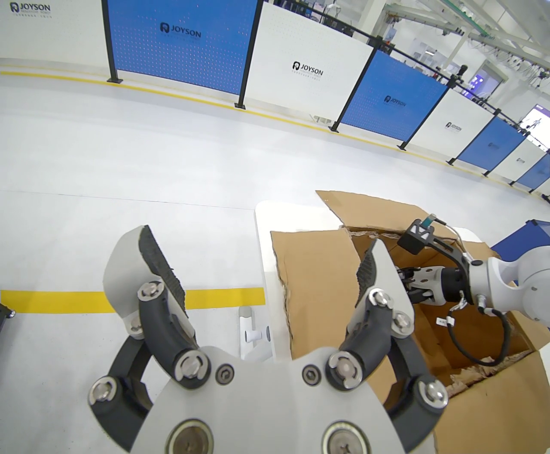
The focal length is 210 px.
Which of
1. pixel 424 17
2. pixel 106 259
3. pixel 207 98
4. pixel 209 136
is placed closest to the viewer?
pixel 106 259

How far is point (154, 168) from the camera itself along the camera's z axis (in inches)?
58.49

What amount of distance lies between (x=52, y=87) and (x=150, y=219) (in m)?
1.97

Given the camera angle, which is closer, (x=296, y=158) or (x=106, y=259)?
(x=106, y=259)

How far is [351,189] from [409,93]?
1.80 m

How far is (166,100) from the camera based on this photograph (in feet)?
7.14

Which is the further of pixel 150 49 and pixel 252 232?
pixel 150 49

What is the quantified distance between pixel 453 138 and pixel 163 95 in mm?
4301

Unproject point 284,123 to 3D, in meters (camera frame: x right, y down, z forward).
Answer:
(0.223, -1.431, 2.688)

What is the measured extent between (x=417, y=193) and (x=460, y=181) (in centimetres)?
176.8

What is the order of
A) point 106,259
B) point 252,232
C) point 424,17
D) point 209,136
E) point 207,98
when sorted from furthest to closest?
point 424,17
point 207,98
point 209,136
point 252,232
point 106,259

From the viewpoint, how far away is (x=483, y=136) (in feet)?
10.40

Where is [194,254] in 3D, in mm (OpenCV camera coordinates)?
(-411, 123, 1153)

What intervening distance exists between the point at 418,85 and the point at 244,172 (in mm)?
2689

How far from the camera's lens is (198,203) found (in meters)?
1.40

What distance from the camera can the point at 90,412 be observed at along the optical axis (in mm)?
644

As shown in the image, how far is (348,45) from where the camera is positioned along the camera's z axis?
7.307 ft

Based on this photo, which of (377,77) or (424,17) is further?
(424,17)

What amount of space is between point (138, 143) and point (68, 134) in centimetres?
48.8

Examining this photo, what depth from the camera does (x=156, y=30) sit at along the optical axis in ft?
6.27

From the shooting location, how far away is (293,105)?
2709 mm

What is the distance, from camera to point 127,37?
1906 millimetres

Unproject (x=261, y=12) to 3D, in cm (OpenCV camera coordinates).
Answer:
(-6.1, -224.2, 195.8)
